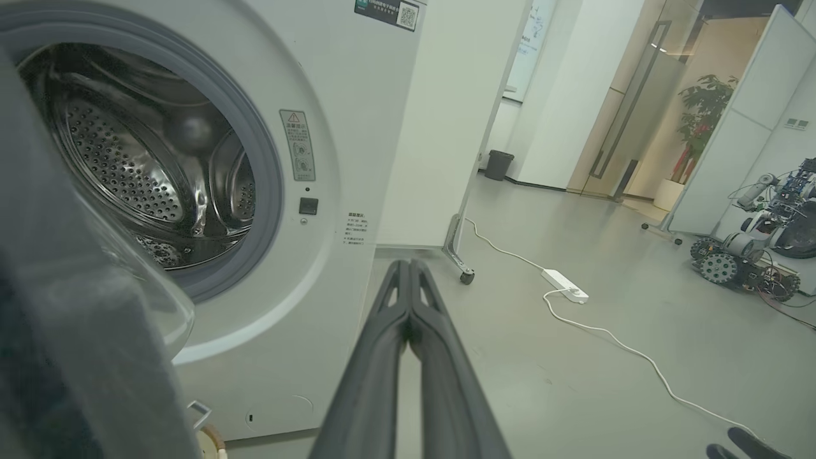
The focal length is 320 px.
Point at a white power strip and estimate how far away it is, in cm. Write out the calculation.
Position in the image: (576, 295)
Opposite edges: (543, 269), (585, 302)
Span in pixels = √((585 - 543)² + (302 - 269)²) = 53 px
Physical span ≈ 22.1 cm
Distance = focal length · physical span / span in pixels = 320 · 22.1 / 53 = 133.4 cm
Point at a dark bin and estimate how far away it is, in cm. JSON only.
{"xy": [500, 160], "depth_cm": 357.3}
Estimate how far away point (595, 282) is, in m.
1.542
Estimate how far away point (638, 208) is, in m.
3.796
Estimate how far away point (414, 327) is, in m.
0.081
